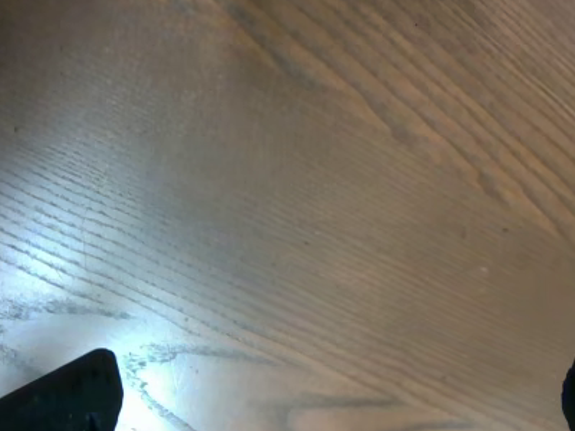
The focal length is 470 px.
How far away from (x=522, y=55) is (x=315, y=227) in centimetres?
19.7

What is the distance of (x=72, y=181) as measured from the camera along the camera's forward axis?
0.933 ft

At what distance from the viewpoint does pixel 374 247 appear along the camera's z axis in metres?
0.334

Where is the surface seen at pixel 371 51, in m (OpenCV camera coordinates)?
(0.055, -0.108, 0.300)

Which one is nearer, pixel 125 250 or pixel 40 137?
pixel 40 137

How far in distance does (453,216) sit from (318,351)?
5.62 inches

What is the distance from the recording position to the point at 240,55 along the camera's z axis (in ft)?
0.937

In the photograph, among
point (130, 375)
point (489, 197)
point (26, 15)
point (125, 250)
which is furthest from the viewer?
point (489, 197)

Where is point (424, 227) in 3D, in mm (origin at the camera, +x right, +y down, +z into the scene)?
(103, 9, 339)

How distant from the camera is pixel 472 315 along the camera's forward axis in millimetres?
367

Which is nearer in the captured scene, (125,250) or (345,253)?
(125,250)

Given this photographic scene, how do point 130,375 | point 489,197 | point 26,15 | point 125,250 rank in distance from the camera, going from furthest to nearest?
1. point 489,197
2. point 130,375
3. point 125,250
4. point 26,15

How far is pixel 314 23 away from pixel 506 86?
0.150m

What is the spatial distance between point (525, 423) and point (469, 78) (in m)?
0.317

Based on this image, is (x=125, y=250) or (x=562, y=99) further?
(x=562, y=99)

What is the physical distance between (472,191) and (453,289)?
7.9 cm

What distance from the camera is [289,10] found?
28.4 centimetres

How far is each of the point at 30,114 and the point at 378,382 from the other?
298 millimetres

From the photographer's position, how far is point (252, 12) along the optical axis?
0.281 meters

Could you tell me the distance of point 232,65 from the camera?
286 millimetres

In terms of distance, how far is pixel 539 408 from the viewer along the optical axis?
1.339ft

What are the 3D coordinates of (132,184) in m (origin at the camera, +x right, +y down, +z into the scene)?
(-0.091, -0.019, 0.292)

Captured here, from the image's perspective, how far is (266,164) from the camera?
305 millimetres
